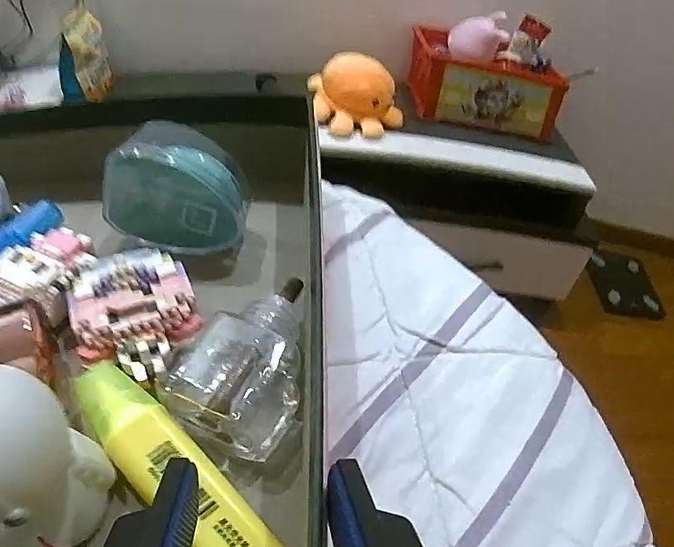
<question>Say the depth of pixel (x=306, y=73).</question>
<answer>118.1 centimeters or so.</answer>
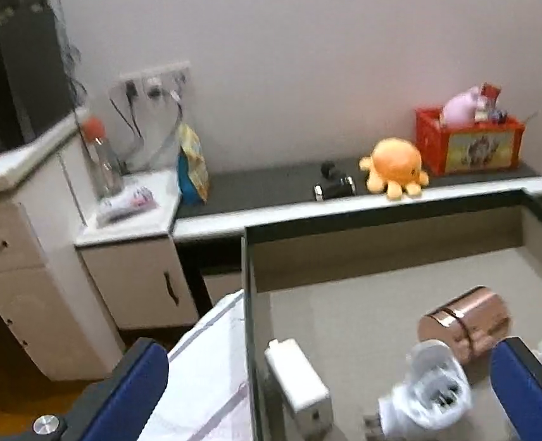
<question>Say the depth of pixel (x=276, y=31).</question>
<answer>110.8 centimeters or so.</answer>
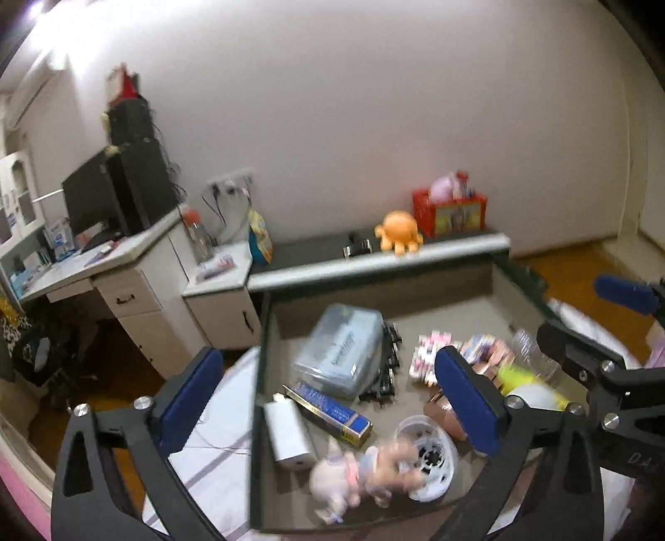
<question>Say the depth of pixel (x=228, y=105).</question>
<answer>90.5 centimeters or so.</answer>
